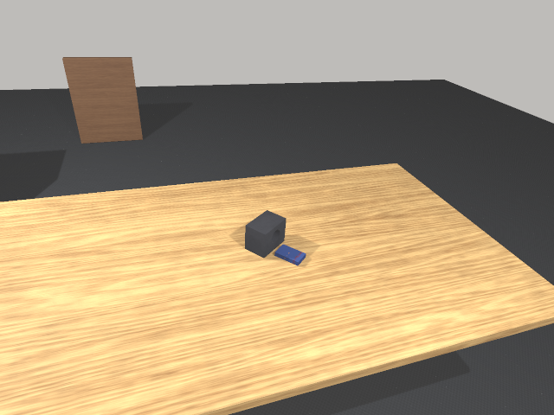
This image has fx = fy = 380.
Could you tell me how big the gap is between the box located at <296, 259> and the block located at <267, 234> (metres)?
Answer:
0.014
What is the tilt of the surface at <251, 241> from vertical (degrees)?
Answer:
0
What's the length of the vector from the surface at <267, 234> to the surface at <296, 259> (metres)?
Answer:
0.105
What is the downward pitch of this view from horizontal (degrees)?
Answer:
32
